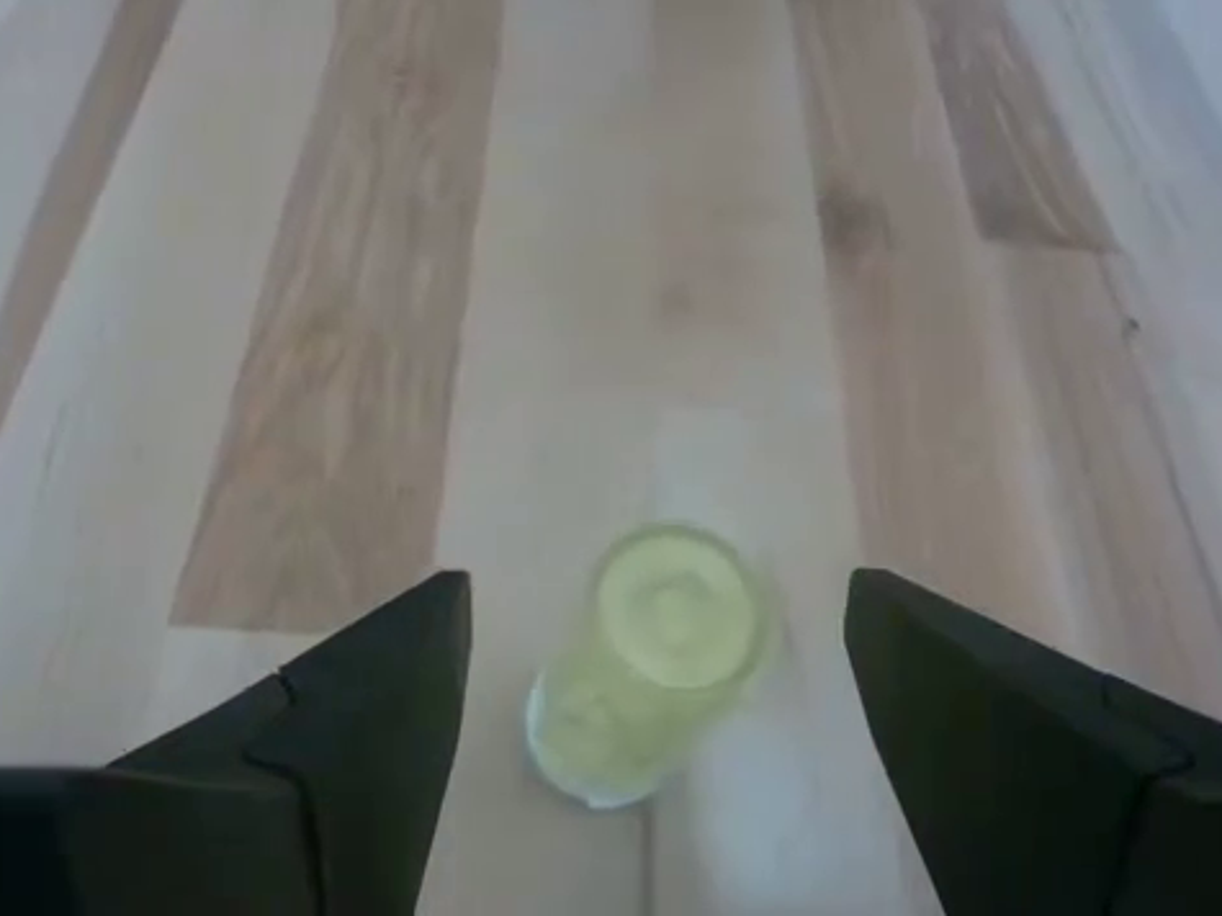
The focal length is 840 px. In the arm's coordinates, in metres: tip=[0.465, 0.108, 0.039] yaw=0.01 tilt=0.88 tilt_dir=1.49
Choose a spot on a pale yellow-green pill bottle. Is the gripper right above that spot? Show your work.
Pale yellow-green pill bottle: at (649, 672)
Spot straight below the gripper: (661, 598)
Offset right in the picture ≈ -0.003 m
Offset up in the picture ≈ -0.011 m
Picture right, in the arm's axes = (cos(yaw), sin(yaw)) = (cos(0.01), sin(0.01)) = (1.000, 0.010)
Picture up, in the arm's axes = (-sin(yaw), cos(yaw)) = (-0.010, 1.000)
Move = offset right × picture right + offset up × picture up = -0.003 × (1.000, 0.010) + (-0.011) × (-0.010, 1.000) = (-0.003, -0.011) m
Goal = tip + move = (0.465, 0.108) + (-0.003, -0.011) = (0.462, 0.097) m
Distance to move = √((-0.003)² + (-0.011)²) = 0.011 m
Lined up (within 0.02 m)? 0.011 < 0.02, so yes
